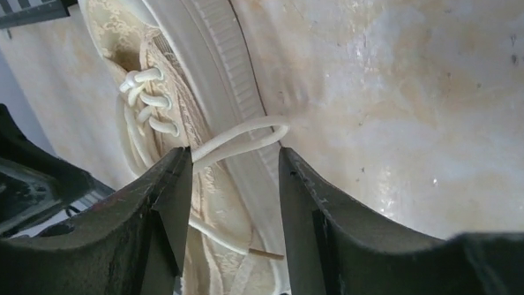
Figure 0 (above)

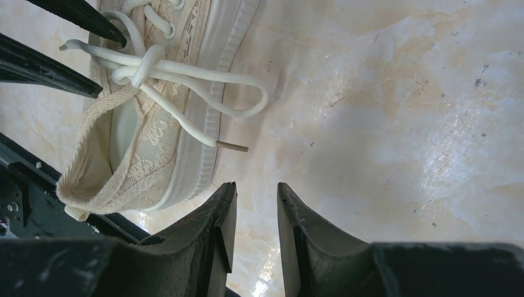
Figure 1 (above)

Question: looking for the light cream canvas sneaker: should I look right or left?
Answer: left

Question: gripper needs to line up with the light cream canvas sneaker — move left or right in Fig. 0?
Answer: left

